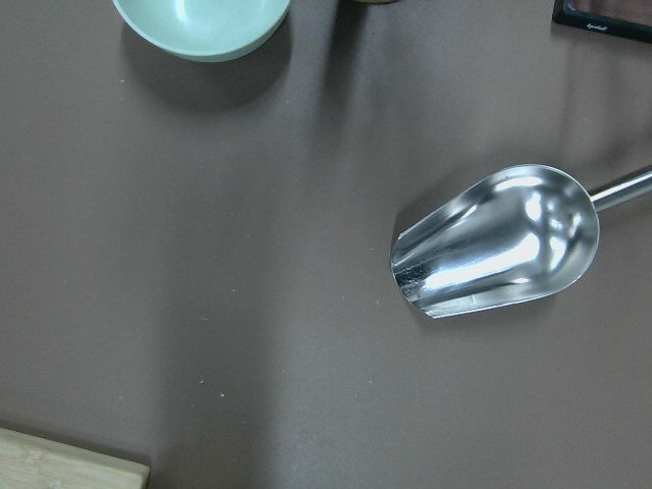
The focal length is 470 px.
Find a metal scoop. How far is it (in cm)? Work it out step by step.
Position in the image: (514, 238)
Opposite edges: (510, 167), (539, 297)
Size in pixels = sqrt((539 - 510)^2 + (297 - 167)^2) = 133 px
Actual size ≈ 9.7 cm
Depth = focal length * actual size / size in pixels = 470 * 9.7 / 133 = 34.3 cm
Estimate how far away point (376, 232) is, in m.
0.38
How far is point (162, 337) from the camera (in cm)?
37.1
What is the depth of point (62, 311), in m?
0.37
